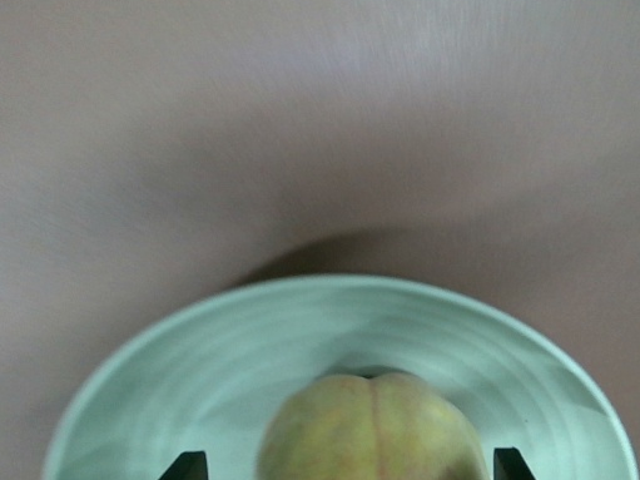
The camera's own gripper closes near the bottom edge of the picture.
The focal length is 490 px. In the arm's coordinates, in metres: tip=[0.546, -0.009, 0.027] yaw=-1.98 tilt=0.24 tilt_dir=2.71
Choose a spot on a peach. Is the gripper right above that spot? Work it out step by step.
Peach: pixel (371, 476)
Where the gripper would land: (351, 460)
Offset right in the image: about 0.007 m
Offset up in the image: about 0.009 m (measured parallel to the ground, though from here the point appears below the landing spot)
Image right, in the arm's axes = (cos(yaw), sin(yaw)) = (cos(-1.98), sin(-1.98)) = (-0.398, -0.917)
Image up, in the arm's axes = (-sin(yaw), cos(yaw)) = (0.917, -0.398)
Move = offset right * image right + offset up * image up = 0.007 * (-0.398, -0.917) + 0.009 * (0.917, -0.398) = (0.005, -0.010) m
Goal = tip + move = (0.546, -0.009) + (0.005, -0.010) = (0.551, -0.019) m
Length of the move = sqrt(0.005^2 + (-0.010)^2) = 0.011 m
Lined up (within 0.02 m)? 0.011 < 0.02, so yes
